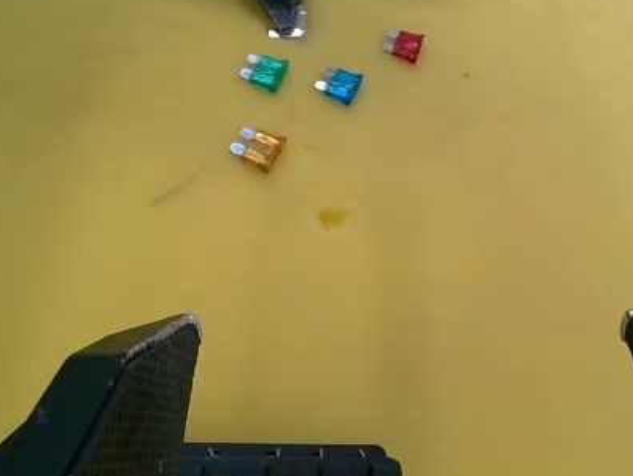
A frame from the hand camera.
Q: camera to the spot at (x=337, y=124) distance pls
A: Around 11.1 inches
Q: Is the spot at (x=423, y=66) at less than 20 inches from the camera?
A: Yes
Q: distance from camera to the spot at (x=88, y=467)?
A: Around 2.5 inches
Q: Using depth, how far is the spot at (x=374, y=99) from the spot at (x=344, y=218)?
A: Around 2.8 inches
Q: Along the viewing direction, how far away is the spot at (x=374, y=99)?
A: Around 11.6 inches
